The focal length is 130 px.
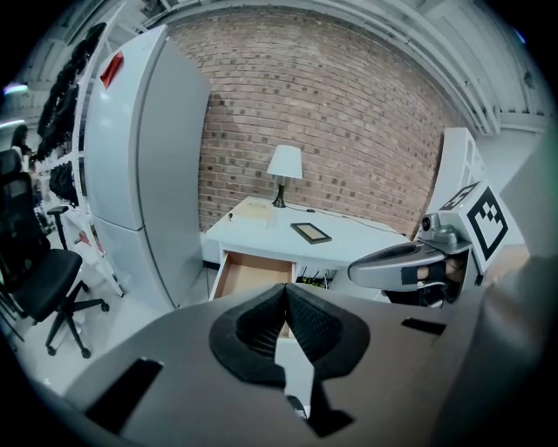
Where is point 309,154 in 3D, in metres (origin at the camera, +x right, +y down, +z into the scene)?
(0.190, -0.462, 0.840)

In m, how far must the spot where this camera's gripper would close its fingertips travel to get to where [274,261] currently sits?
0.494

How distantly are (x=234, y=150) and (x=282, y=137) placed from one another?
33.8cm

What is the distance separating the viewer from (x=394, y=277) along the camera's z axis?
0.327 feet

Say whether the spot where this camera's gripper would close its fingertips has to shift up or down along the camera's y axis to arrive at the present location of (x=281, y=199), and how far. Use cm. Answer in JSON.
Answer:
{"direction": "up", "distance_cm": 19.5}

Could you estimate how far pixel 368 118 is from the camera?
2.369ft

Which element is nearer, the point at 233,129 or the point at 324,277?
the point at 233,129

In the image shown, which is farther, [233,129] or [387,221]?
[387,221]

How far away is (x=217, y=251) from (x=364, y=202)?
1333 millimetres

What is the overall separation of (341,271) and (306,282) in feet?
1.128

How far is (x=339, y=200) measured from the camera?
971 mm

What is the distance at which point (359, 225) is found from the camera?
2.654ft

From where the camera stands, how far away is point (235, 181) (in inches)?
35.30

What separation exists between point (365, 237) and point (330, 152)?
0.614 meters

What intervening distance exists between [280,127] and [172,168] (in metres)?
0.696

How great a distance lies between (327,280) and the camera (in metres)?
1.151

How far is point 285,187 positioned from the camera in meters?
0.925

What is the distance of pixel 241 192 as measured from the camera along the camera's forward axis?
93.1 cm

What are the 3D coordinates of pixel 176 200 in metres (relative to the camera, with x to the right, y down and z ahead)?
(-0.601, -0.124, 0.633)

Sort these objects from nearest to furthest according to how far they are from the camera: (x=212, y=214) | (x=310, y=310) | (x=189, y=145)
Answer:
(x=310, y=310) → (x=189, y=145) → (x=212, y=214)

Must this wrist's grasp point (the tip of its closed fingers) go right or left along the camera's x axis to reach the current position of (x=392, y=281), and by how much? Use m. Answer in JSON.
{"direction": "right", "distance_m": 0.102}

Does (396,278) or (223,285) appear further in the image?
(223,285)

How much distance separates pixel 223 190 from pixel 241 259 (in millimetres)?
587

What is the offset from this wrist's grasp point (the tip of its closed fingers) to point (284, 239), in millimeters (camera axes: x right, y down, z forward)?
(4, 10, 359)

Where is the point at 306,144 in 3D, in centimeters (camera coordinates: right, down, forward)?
(17.0, -52.8, 81.2)

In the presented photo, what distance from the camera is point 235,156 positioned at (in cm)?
83.0

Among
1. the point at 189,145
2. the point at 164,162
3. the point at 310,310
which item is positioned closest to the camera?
the point at 310,310
